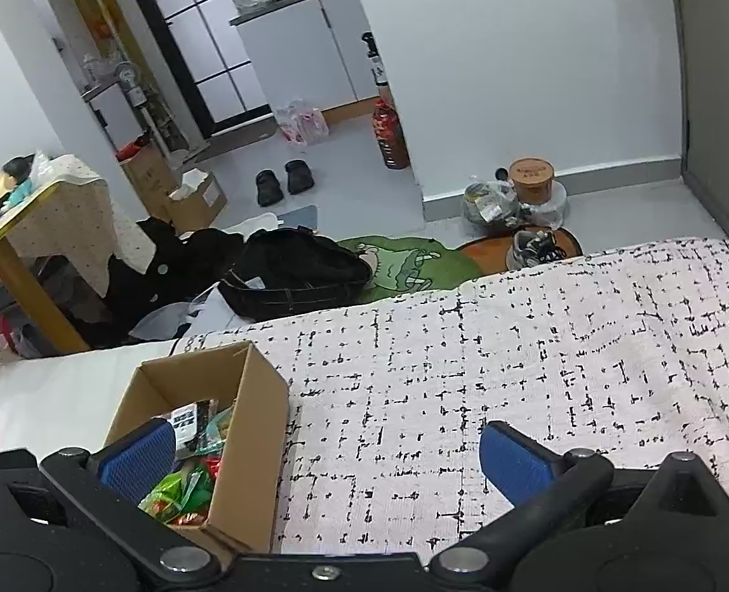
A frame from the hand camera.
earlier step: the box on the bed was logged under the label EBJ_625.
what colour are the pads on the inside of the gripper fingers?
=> blue
In terms of distance to the camera, which is greater: the spot at pixel x=413, y=287 or the snacks at x=180, y=491? Use a full sentence.
=> Between the spot at pixel x=413, y=287 and the snacks at x=180, y=491, the greater distance from the camera belongs to the spot at pixel x=413, y=287.
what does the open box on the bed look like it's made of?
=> it looks like it's made of brown cardboard.
Is the spot at pixel x=223, y=87 located more distant from the camera compared to the spot at pixel x=610, y=72? Reply YES or NO.
=> YES.
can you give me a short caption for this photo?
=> a gripper hovers over a bed with an open box of packets on it, in a cluttered room.
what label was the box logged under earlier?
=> the box was logged under the label EBJ_625.
